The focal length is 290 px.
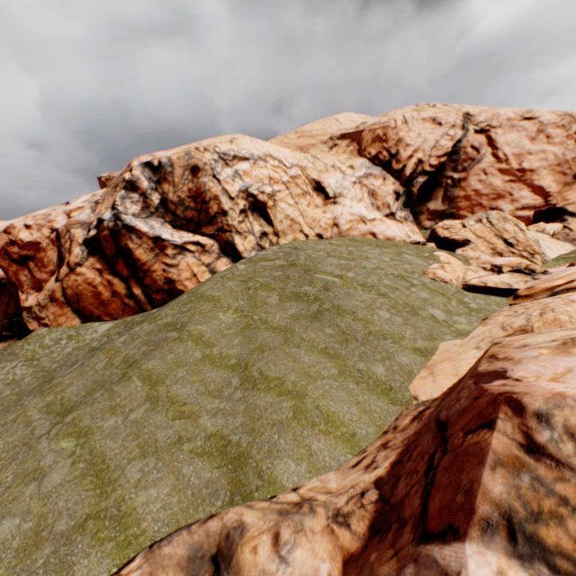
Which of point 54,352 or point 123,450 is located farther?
point 54,352

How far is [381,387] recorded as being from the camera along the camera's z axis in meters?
12.0

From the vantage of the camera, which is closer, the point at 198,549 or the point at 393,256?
the point at 198,549

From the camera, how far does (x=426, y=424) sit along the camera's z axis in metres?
6.57

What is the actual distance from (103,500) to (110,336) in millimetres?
16743

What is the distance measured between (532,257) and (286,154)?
24759 mm

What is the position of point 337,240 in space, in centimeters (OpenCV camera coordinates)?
(486, -460, 2805)

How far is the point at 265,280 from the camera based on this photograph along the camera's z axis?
68.8 feet

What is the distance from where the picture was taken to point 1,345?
31359mm

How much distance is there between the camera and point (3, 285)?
110 feet

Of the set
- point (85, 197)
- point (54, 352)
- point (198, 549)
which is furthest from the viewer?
point (85, 197)

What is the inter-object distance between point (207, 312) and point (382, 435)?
12474mm

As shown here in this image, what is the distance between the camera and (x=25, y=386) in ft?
63.5

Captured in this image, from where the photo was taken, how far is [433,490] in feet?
13.8

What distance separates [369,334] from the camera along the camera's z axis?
14.3 metres

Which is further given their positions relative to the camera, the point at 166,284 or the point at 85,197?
the point at 85,197

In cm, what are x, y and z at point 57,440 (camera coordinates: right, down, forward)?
(-927, 612, 1156)

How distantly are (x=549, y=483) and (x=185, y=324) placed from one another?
17238mm

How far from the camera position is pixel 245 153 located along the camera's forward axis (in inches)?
1090

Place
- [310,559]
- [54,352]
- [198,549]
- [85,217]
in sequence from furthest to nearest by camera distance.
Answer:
[85,217], [54,352], [198,549], [310,559]

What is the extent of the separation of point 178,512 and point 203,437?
7.65 ft

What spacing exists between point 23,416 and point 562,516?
793 inches

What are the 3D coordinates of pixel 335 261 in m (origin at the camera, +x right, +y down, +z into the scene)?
(3.56, -2.00, 21.67)
